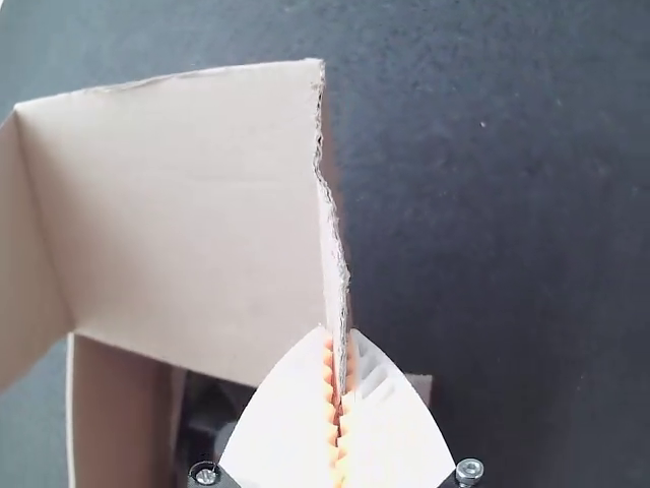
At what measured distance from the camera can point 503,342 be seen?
268mm

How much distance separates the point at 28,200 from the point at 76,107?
0.058 meters

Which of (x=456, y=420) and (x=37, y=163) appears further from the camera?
(x=456, y=420)

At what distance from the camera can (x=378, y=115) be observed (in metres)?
0.309

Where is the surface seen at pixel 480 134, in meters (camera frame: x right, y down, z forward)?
(0.079, -0.065, 0.284)

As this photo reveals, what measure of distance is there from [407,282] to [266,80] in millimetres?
151

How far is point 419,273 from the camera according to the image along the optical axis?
29.0cm

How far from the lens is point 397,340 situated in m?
0.292

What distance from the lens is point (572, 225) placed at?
0.851ft

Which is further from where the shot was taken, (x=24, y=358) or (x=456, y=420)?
(x=456, y=420)

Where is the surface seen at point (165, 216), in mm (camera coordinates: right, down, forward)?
(-66, -16, 212)

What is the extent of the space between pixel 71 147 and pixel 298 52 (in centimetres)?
17.3

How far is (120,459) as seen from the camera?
0.302m

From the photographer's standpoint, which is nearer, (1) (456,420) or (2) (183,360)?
(2) (183,360)

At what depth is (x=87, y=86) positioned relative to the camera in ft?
1.389

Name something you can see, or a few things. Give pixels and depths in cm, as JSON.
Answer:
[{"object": "cardboard", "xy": [183, 235], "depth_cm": 21.2}]

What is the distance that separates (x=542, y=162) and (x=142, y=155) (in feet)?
0.636

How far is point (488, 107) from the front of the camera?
0.929 ft
